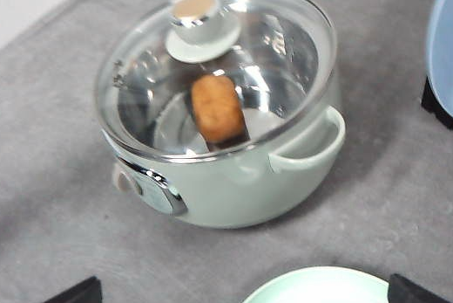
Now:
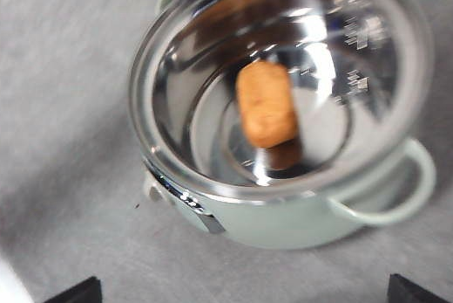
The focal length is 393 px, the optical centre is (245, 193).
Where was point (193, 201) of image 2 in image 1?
[158, 175]
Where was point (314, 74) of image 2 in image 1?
[254, 87]
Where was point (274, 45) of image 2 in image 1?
[221, 70]
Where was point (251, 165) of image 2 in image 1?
hidden
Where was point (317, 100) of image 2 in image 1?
[260, 112]
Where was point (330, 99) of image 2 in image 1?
[269, 108]
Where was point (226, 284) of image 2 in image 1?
[192, 269]
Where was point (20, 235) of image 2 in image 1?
out of view
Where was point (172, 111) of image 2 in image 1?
[135, 118]
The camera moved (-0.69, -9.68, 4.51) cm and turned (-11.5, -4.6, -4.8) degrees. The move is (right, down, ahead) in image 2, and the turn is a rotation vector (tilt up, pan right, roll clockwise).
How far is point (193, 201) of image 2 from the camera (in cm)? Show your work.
In image 1: (158, 175)
Lens distortion: small
With the camera's turn undone = (158, 175) rotated by (11.5, 4.6, 4.8) degrees = (194, 89)
Disparity in y = 89 - 201 = -112 px
Pixels from centre = 89 - 193 = -104 px
Depth = (focal length × move down - pixels from centre × move ahead) / disparity = (393 × (-9.68) - (-104) × 4.51) / (-112) = (-3804.24 - (-469.04)) / (-112) = -3335.2 / (-112) = 29.8 cm
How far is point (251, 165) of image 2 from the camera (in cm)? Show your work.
In image 1: hidden, so can't triangulate
Estimated depth ≈ 39.2 cm
